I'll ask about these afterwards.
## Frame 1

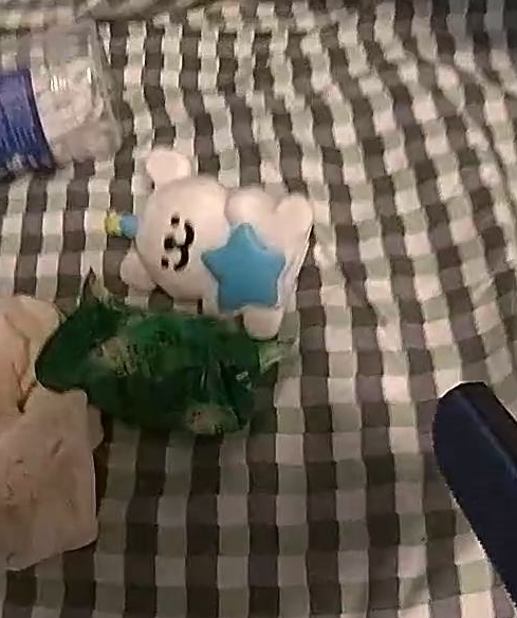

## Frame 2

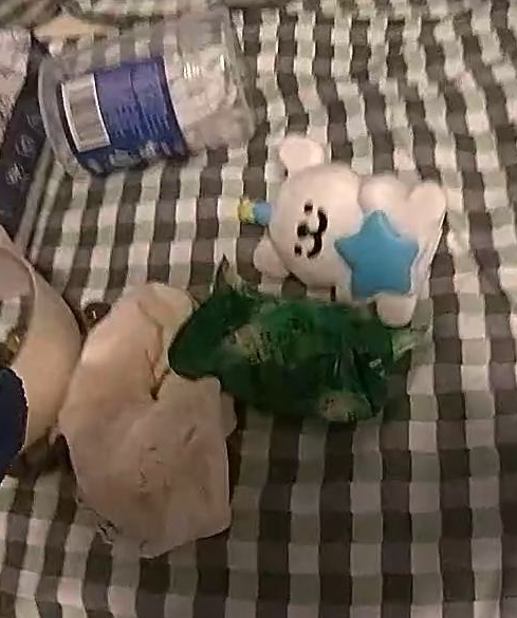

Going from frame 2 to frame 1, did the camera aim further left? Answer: no
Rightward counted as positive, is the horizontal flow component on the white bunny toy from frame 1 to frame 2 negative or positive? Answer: positive
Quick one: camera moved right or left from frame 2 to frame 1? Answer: right
